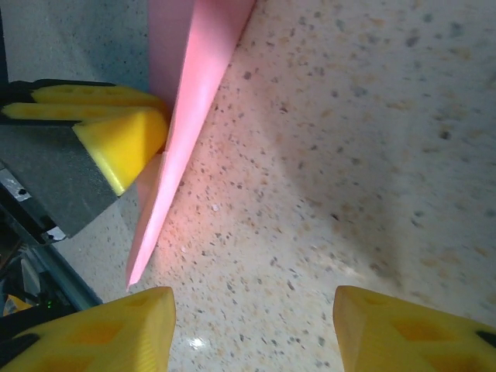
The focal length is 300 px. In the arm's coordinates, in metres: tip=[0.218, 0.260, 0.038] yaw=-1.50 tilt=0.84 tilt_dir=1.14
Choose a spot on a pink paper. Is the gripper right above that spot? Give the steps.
Pink paper: pixel (215, 22)
Going straight down, the gripper lands at: (309, 275)
Offset right in the picture ≈ -0.029 m
Offset up in the picture ≈ 0.095 m
Picture right, in the arm's axes = (cos(yaw), sin(yaw)) = (cos(-1.50), sin(-1.50)) = (0.071, -0.997)
Picture up, in the arm's axes = (-sin(yaw), cos(yaw)) = (0.997, 0.071)
Move = offset right × picture right + offset up × picture up = -0.029 × (0.071, -0.997) + 0.095 × (0.997, 0.071) = (0.093, 0.036) m
Goal = tip + move = (0.218, 0.260) + (0.093, 0.036) = (0.311, 0.296) m
Distance to move = √(0.093² + 0.036²) = 0.100 m
Lined up (within 0.02 m)? 0.100 ≥ 0.02, so no
